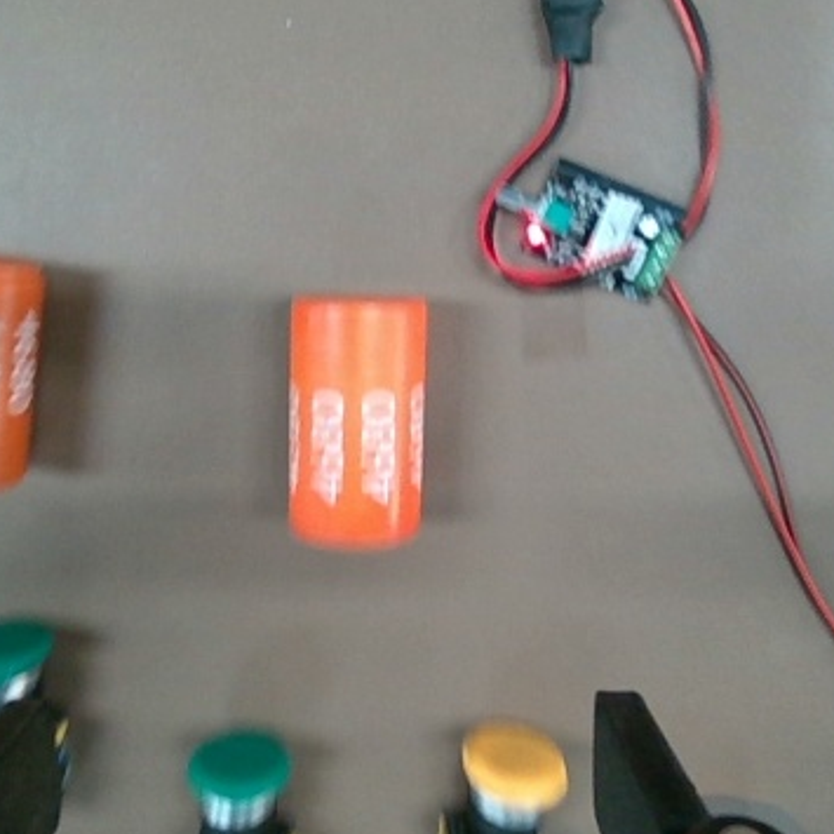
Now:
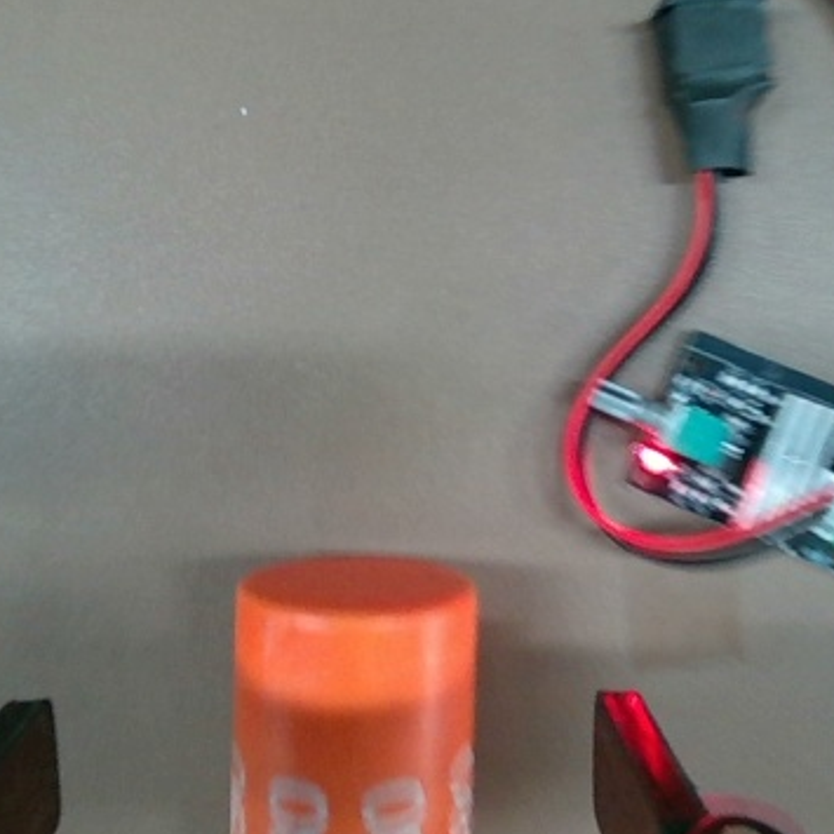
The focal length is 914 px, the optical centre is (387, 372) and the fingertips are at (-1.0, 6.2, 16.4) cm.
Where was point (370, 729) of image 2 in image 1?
[366, 366]
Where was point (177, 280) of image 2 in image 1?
[248, 129]
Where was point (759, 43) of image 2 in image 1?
out of view
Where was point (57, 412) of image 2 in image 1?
[177, 211]
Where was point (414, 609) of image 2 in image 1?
[390, 305]
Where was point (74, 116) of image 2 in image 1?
[183, 27]
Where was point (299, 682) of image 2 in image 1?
[328, 340]
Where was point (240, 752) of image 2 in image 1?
[295, 386]
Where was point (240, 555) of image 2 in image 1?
[290, 295]
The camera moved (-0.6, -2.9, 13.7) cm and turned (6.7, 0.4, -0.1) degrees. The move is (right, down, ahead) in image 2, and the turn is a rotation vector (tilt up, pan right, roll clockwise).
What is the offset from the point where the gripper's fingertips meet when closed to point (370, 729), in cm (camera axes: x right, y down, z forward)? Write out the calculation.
In image 1: (366, 366)
Lens distortion: small
Without the rotation = (366, 366) rotated by (-6.7, -0.4, 0.1) degrees = (359, 473)
Parallax in y = 473 - 729 = -256 px
Pixels from centre = 473 - 372 = 101 px
Depth = (focal length * move down - pixels from centre * move ahead) / parallax = (914 * (-2.9) - 101 * 13.7) / (-256) = (-2650.6 - 1383.7) / (-256) = -4034.3 / (-256) = 15.8 cm
Right of the camera = (x - centre x) * depth / focal length = (370 - 387) * 15.8 / 914 = -0.3 cm
Down from the camera = (y - centre y) * depth / focal length = (729 - 372) * 15.8 / 914 = 6.2 cm
From the fingertips = (right, down, depth) - fingertips = (-0.3, 6.2, 15.8) - (-1.0, 6.2, 16.4) = (0.7, 0.0, -0.6) cm
Between the fingers? yes
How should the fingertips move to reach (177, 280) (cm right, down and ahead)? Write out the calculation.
In image 1: (248, 129)
Lens distortion: small
Without the rotation = (248, 129) rotated by (-6.7, -0.4, 0.1) degrees = (245, 240)
Parallax in x = 245 - 177 = 68 px
Pixels from centre = 245 - 387 = -142 px
Depth = (focal length * move right - pixels from centre * move ahead) / parallax = (914 * (-0.6) - (-142) * 13.7) / 68 = (-548.4 - (-1945.4)) / 68 = 1397 / 68 = 20.5 cm
Right of the camera = (x - centre x) * depth / focal length = (177 - 387) * 20.5 / 914 = -4.7 cm
Down from the camera = (y - centre y) * depth / focal length = (280 - 372) * 20.5 / 914 = -2.1 cm
From the fingertips = (right, down, depth) - fingertips = (-4.7, -2.1, 20.5) - (-1.0, 6.2, 16.4) = (-3.7, -8.3, 4.1) cm
Between the fingers? no
